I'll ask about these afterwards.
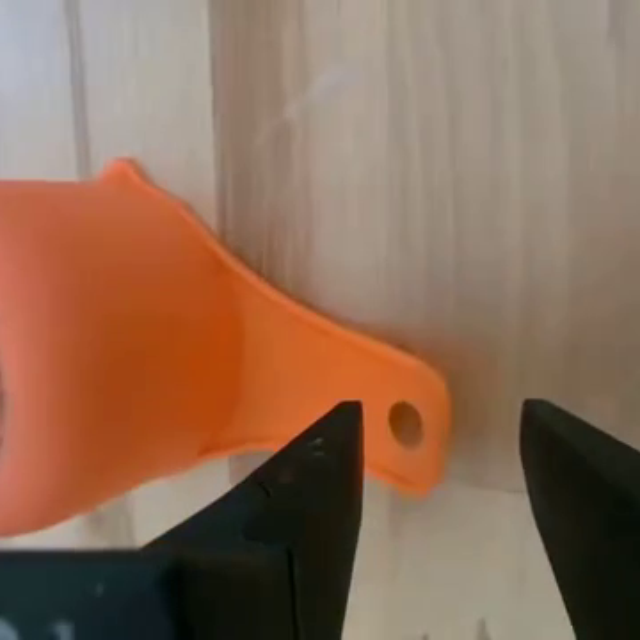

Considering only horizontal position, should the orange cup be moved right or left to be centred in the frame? Right.
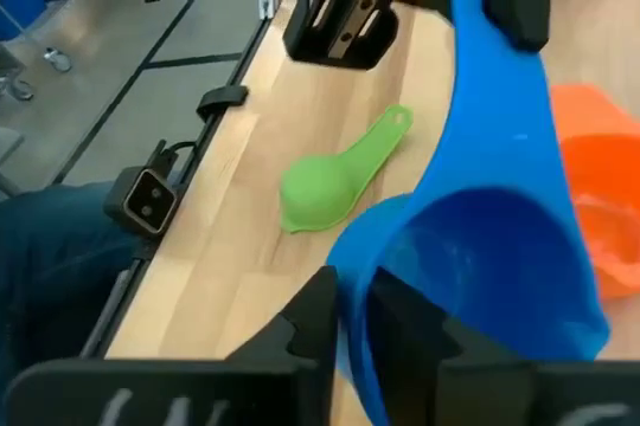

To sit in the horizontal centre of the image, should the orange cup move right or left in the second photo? Left.
